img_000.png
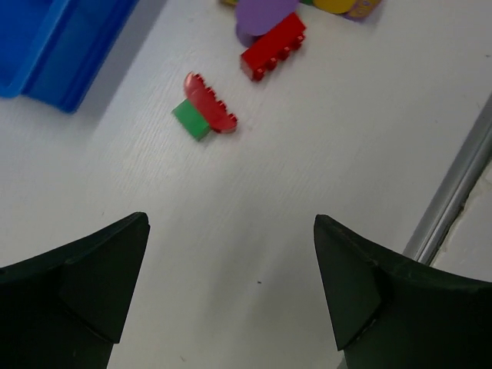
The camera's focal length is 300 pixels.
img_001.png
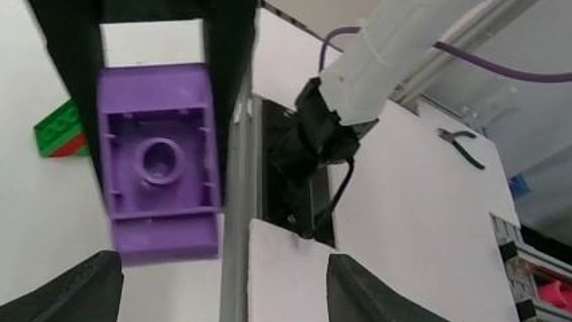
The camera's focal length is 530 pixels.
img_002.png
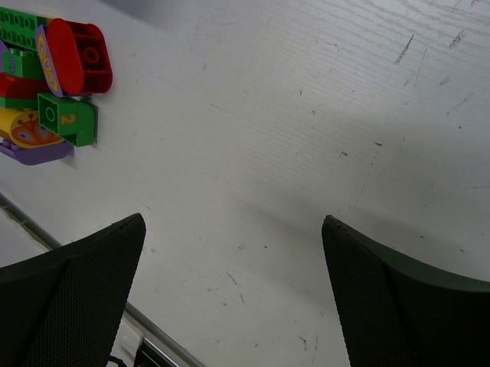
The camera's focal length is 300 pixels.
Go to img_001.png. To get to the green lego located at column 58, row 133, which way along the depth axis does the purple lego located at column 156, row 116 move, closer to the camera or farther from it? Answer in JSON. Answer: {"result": "farther"}
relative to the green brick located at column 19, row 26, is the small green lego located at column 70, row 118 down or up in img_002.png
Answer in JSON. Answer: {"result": "down"}
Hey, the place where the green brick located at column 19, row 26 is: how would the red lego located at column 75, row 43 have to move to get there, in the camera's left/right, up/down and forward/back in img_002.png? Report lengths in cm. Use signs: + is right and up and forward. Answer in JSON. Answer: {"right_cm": -7.1, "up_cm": 3.2, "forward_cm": 3.1}
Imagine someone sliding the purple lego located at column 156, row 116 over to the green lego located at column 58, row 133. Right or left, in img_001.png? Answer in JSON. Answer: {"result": "left"}
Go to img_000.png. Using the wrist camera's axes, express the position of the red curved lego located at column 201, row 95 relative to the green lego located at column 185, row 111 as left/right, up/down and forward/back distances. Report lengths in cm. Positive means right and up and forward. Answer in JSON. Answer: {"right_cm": 1.4, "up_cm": 1.4, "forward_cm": -0.1}
